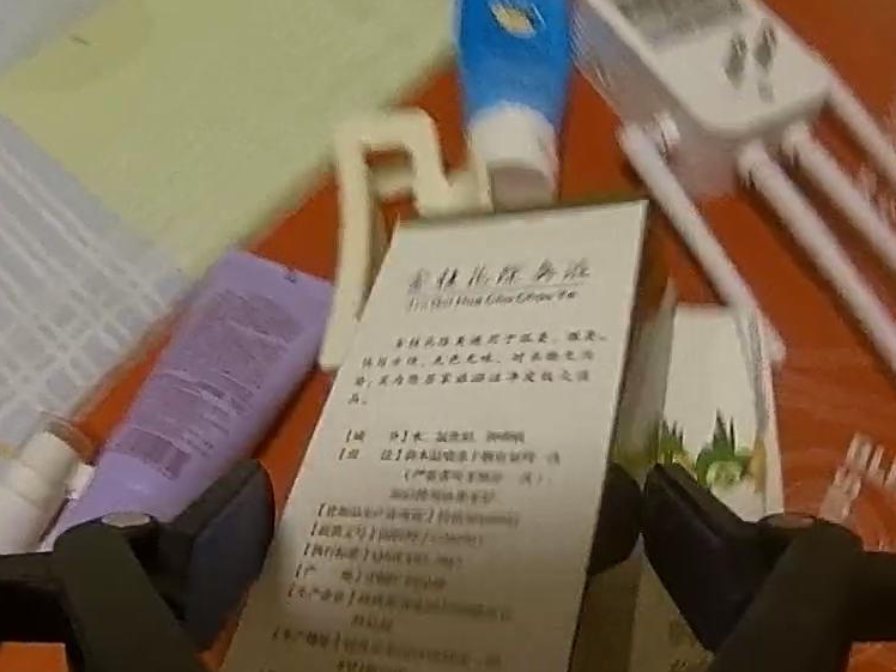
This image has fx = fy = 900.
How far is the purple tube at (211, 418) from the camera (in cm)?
23.4
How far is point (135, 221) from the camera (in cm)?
27.1
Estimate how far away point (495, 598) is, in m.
0.131
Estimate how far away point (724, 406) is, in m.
0.211
